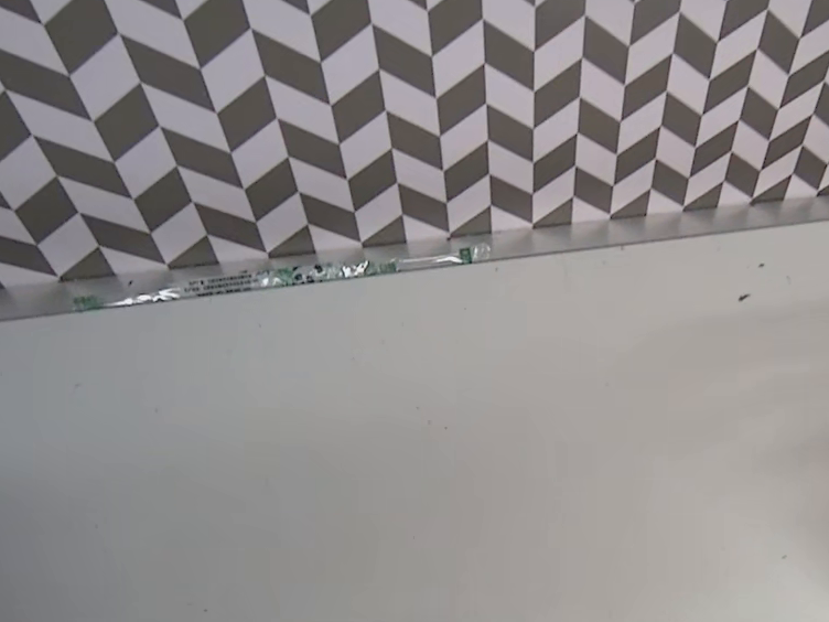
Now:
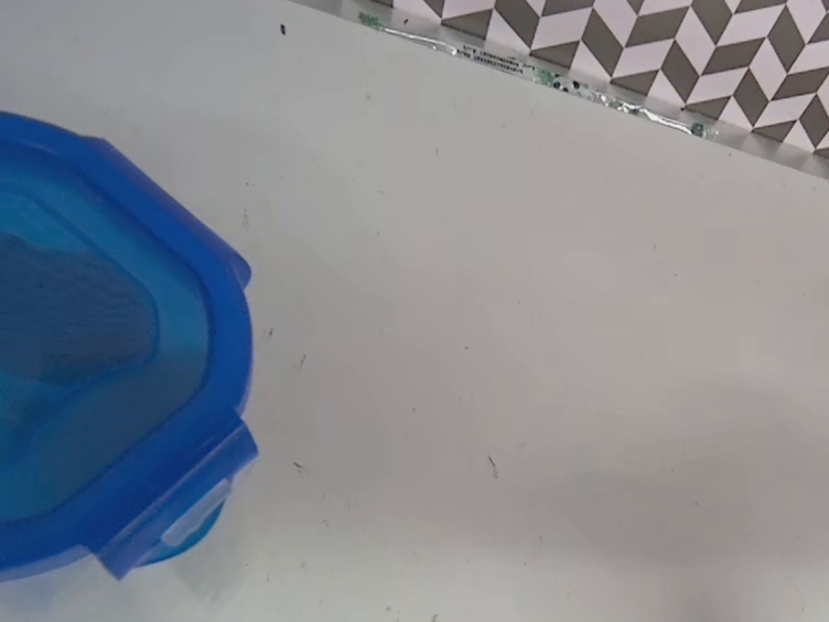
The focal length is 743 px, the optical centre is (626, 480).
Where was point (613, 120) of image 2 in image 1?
[364, 288]
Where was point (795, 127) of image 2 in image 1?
[573, 205]
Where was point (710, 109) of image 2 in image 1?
[477, 226]
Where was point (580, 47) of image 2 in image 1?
[312, 230]
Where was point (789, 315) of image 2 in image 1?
[595, 413]
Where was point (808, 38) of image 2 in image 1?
[529, 123]
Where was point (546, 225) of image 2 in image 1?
[295, 430]
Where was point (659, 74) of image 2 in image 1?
[405, 218]
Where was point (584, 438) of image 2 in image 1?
out of view
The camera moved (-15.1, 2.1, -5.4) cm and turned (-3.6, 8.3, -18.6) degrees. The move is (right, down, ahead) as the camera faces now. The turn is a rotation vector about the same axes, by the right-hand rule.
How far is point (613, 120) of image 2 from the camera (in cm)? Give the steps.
Same point in image 1: (364, 288)
Lens distortion: small, but non-square pixels can throw off triangulation
Estimated depth ≈ 42.9 cm
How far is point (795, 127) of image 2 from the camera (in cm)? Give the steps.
Same point in image 1: (573, 205)
Lens distortion: small, but non-square pixels can throw off triangulation
Estimated depth ≈ 49.1 cm
